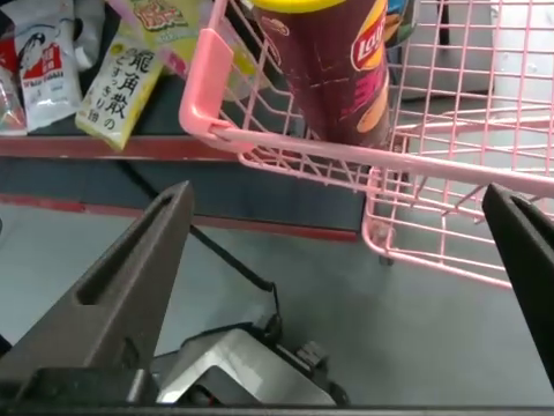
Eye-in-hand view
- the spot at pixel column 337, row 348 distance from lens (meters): 0.884
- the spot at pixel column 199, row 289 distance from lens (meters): 1.062
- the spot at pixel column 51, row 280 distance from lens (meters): 1.287
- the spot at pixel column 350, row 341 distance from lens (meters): 0.873
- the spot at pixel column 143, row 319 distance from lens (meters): 0.087
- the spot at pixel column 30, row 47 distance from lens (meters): 0.660
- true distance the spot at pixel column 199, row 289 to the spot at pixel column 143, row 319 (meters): 1.012
